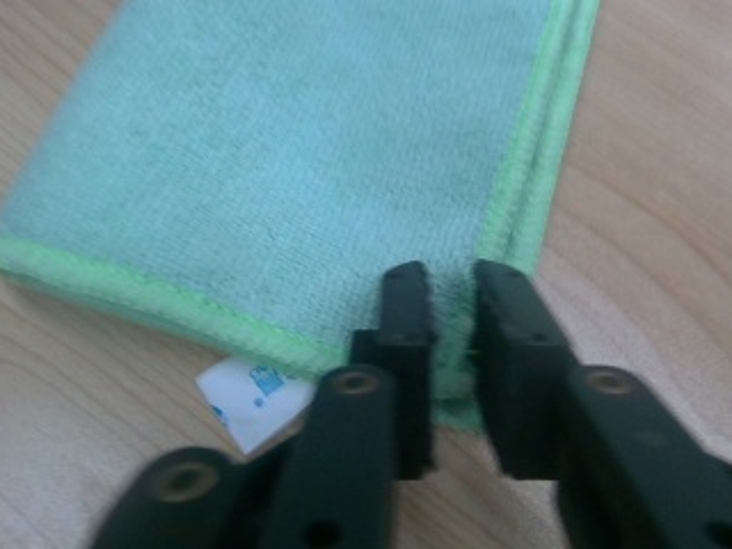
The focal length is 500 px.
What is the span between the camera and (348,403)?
0.215 feet

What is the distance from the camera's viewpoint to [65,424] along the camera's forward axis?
120 mm

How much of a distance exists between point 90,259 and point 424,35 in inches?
3.84

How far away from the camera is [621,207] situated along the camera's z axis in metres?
0.124

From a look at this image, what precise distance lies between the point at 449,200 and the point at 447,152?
1.3 cm

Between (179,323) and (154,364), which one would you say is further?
(154,364)

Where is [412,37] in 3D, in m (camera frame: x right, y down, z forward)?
(0.013, -0.063, 0.132)

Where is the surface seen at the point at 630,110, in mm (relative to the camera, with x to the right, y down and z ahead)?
(74, -46, 133)

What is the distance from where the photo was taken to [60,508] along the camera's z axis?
11.4cm

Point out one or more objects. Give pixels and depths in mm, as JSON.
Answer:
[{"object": "white label", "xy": [255, 401], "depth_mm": 112}]

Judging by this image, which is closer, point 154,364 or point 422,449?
point 422,449

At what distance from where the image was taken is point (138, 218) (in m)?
0.110

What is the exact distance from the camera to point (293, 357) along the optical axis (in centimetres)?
9.7

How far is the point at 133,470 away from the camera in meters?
0.115

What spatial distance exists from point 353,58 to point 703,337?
0.112 meters

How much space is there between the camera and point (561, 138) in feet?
0.417

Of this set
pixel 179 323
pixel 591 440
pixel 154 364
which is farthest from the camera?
pixel 154 364

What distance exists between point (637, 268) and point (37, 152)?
15.5 centimetres
